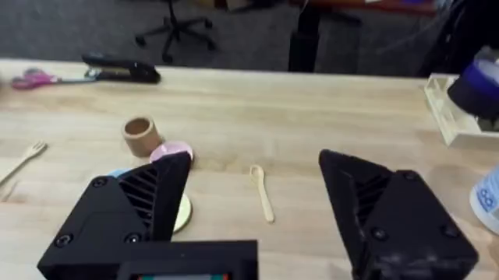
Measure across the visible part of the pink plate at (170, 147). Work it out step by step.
True size ≈ 7.4 cm
Edges: (152, 152), (192, 149)
Apparent size = √((192 - 152)² + (152 - 149)²) = 40 px
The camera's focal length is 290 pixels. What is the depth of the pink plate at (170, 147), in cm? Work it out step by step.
Depth = focal length · true size / apparent size = 290 · 7.4 / 40 = 53.6 cm
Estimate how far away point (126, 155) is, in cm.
54.4
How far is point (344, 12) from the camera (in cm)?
278.0
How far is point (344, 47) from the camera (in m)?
2.36
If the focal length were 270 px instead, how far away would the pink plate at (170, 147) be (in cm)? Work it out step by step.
Depth = focal length · true size / apparent size = 270 · 7.4 / 40 = 50.0 cm
